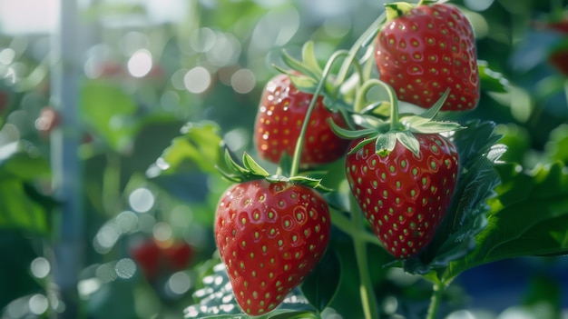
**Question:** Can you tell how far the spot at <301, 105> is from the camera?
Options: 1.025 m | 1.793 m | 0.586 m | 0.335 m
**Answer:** 0.335 m

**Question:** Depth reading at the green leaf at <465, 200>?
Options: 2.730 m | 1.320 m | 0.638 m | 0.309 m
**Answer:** 0.309 m

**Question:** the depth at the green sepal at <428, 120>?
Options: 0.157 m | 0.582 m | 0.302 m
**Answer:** 0.302 m

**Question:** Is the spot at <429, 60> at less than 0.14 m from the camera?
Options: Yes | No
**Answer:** No

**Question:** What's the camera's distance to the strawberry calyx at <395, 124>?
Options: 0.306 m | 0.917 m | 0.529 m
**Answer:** 0.306 m

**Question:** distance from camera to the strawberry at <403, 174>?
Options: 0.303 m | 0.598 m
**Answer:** 0.303 m

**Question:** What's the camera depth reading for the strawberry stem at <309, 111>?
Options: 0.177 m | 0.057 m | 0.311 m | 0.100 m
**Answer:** 0.311 m

